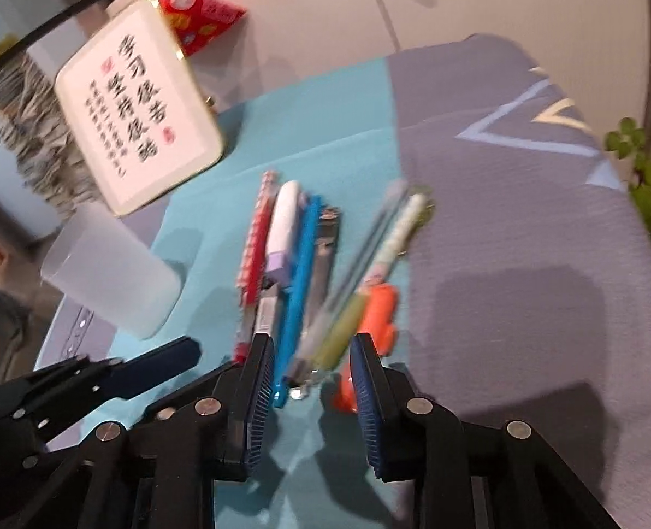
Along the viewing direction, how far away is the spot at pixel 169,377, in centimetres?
16.1
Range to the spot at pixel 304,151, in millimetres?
297
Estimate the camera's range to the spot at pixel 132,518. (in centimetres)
5.1
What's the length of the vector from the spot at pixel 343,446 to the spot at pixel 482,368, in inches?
2.9
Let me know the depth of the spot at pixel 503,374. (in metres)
0.133
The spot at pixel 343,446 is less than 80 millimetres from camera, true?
No.
